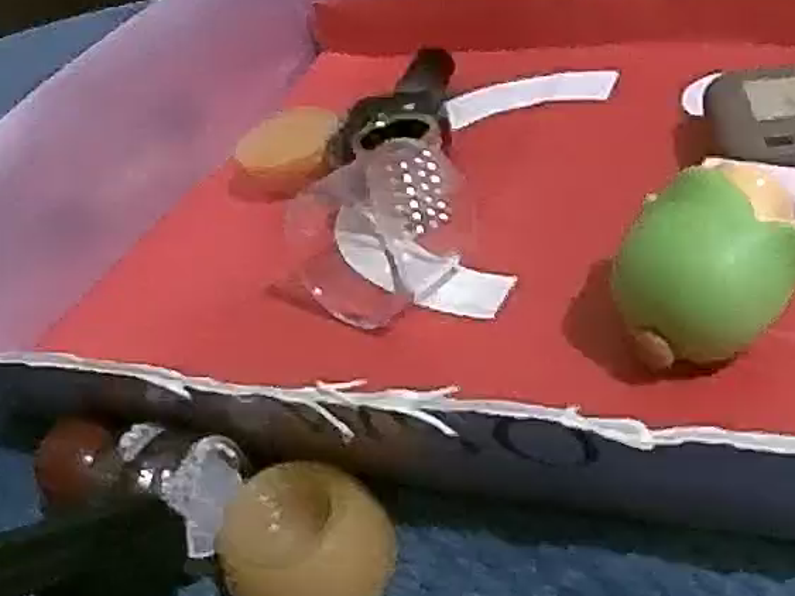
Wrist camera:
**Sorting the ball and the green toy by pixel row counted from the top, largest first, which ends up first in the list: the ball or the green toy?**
the ball

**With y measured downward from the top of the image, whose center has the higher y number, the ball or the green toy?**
the ball

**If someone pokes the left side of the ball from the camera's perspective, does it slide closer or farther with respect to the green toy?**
closer

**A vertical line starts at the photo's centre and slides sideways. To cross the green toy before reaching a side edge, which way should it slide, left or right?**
right

